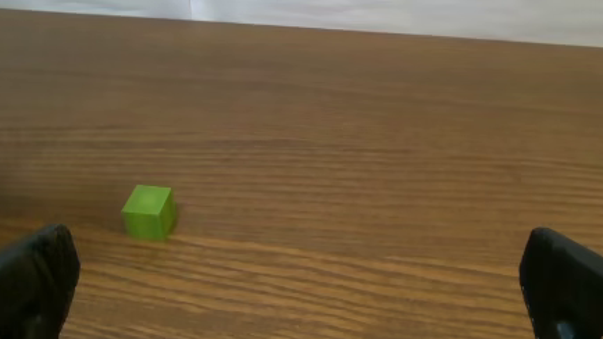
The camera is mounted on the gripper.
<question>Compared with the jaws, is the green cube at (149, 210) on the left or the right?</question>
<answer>left</answer>
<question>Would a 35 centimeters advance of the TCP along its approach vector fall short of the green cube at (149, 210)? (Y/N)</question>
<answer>N</answer>
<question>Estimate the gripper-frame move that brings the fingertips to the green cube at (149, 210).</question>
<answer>left: 10.3 centimeters, down: 13.1 centimeters, forward: 16.4 centimeters</answer>
